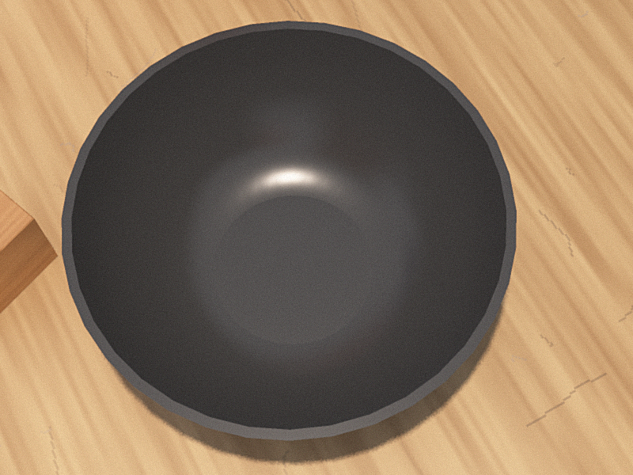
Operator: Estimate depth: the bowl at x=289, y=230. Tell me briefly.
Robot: The camera is 14.5 inches from the bowl at x=289, y=230.
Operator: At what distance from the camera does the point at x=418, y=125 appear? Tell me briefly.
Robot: The point at x=418, y=125 sits about 13.9 inches away.
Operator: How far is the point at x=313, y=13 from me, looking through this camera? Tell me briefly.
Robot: About 16.0 inches from the camera.
